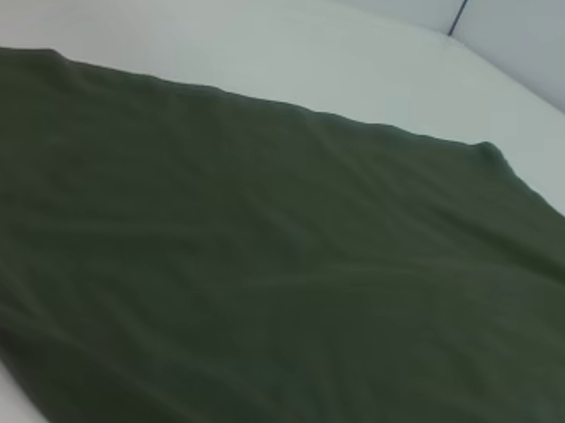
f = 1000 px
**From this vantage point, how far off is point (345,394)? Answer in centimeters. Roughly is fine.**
41

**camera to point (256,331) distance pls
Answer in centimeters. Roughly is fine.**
43

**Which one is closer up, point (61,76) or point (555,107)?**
point (61,76)

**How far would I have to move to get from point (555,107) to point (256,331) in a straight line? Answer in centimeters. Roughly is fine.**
82

